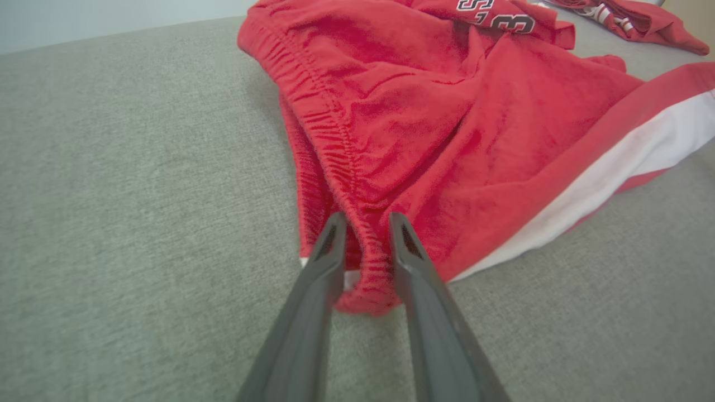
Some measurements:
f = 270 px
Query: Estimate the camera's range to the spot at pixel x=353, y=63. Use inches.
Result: About 5.3 in.
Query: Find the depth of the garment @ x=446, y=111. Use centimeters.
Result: Roughly 13.9 cm from the viewpoint.
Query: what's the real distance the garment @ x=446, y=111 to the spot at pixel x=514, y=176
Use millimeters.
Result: 50 mm or so.
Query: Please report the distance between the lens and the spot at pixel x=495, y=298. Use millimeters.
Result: 114 mm.
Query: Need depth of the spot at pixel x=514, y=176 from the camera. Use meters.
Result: Around 0.142 m.
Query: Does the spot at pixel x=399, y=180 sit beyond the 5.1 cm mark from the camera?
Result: yep
